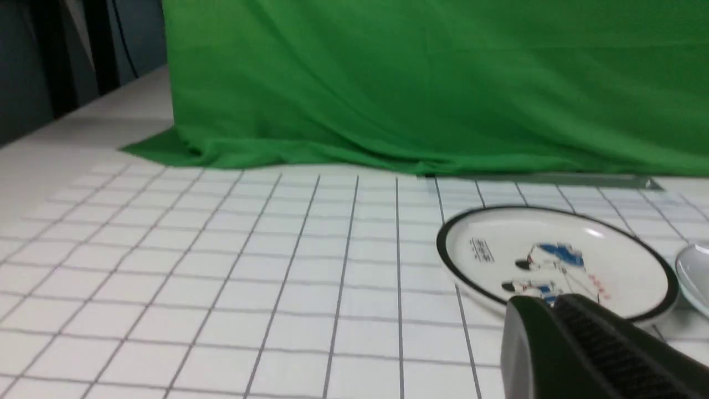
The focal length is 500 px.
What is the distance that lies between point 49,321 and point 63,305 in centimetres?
1.8

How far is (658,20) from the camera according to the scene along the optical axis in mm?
581

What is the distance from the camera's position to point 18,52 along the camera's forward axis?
3.082 ft

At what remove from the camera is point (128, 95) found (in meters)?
0.907

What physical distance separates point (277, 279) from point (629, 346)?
338 millimetres

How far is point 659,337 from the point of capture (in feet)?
1.187

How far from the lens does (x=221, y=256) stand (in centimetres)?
43.7

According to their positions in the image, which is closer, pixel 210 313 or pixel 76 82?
pixel 210 313

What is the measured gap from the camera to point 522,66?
1.975 ft

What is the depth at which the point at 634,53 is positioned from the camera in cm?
59.5

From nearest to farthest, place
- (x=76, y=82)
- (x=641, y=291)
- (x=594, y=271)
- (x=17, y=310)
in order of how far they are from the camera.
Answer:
(x=17, y=310) < (x=641, y=291) < (x=594, y=271) < (x=76, y=82)

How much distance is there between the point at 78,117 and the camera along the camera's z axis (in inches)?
30.58

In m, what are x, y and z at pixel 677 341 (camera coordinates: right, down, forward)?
(0.229, 0.097, 0.357)

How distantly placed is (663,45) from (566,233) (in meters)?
0.293

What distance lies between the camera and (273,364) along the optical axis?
32.3 cm

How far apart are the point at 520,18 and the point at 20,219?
0.573 meters

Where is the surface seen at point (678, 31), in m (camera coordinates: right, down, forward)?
(0.375, -0.203, 0.584)

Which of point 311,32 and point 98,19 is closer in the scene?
point 311,32

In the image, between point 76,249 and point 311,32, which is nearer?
point 76,249

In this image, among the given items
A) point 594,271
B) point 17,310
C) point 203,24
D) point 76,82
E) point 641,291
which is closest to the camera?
point 17,310

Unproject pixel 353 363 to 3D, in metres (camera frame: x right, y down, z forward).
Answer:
(-0.002, 0.103, 0.326)

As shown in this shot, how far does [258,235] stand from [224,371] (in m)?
0.172

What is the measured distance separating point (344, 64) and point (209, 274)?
1.055ft
